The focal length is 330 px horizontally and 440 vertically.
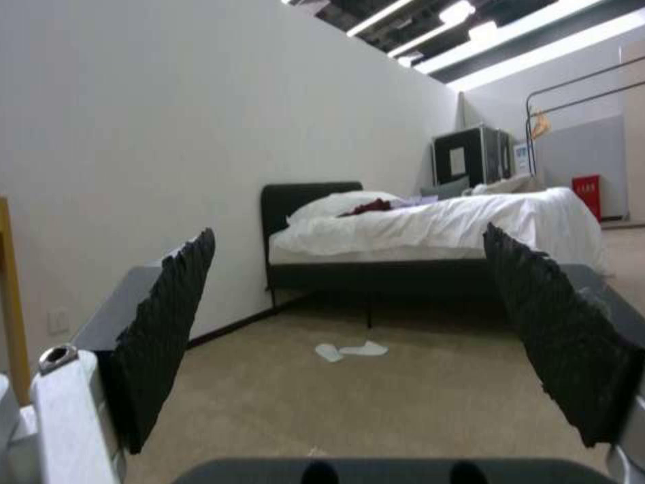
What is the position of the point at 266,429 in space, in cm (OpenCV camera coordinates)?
(-21.0, 52.6, 123.5)

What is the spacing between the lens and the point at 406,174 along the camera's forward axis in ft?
14.85

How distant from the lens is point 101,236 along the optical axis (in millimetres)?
1916

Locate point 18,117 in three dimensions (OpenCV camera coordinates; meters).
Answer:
(-1.534, -0.472, 1.671)

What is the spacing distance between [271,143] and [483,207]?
1822 millimetres

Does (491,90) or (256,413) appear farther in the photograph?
(491,90)

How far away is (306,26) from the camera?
10.509 ft

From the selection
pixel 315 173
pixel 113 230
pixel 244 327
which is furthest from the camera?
pixel 315 173

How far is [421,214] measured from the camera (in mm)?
1809

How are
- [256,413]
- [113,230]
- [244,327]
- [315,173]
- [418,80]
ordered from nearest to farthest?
[256,413], [113,230], [244,327], [315,173], [418,80]

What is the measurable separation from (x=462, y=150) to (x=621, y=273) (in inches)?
109.40

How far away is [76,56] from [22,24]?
22.3 cm

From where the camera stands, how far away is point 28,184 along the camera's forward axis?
1.69m

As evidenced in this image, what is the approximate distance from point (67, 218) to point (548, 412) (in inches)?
91.28

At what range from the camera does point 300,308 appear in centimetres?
284.0

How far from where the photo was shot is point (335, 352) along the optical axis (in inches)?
71.54

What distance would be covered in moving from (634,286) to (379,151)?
8.523ft

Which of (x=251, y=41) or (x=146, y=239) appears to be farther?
(x=251, y=41)

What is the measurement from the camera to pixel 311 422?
48.68 inches

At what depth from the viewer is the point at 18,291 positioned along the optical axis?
1.28 meters

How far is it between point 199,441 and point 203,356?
89.9 centimetres

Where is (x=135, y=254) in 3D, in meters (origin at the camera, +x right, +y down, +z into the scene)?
(-1.156, 0.057, 2.037)

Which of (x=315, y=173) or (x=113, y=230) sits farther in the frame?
(x=315, y=173)
